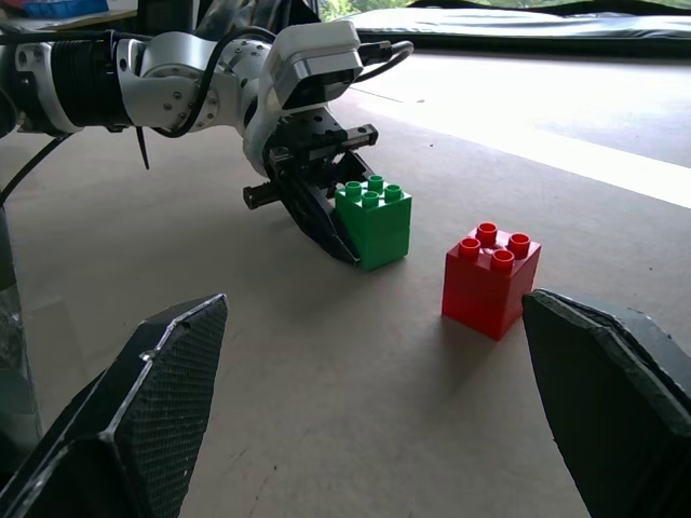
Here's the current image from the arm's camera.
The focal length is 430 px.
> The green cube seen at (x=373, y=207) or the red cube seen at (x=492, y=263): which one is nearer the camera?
The red cube.
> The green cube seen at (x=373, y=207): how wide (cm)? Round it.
4 centimetres.
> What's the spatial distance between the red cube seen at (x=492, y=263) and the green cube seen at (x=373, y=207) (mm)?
71 millimetres.
